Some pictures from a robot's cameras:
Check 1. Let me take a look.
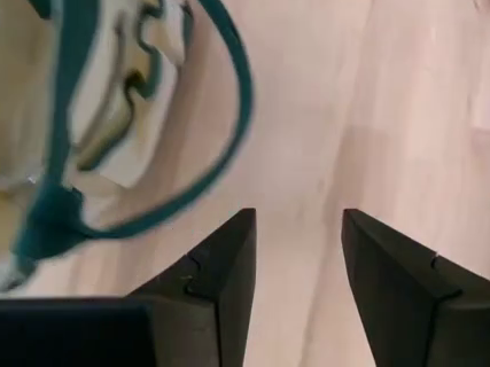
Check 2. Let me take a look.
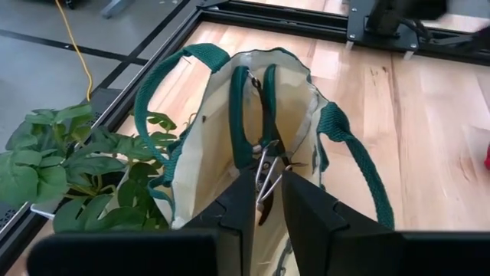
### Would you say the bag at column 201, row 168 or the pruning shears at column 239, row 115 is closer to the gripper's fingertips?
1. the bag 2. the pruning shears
1.

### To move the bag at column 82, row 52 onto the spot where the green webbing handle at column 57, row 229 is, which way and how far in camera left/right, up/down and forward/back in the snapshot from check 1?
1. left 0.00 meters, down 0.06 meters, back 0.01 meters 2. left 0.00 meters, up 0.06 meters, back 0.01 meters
1.

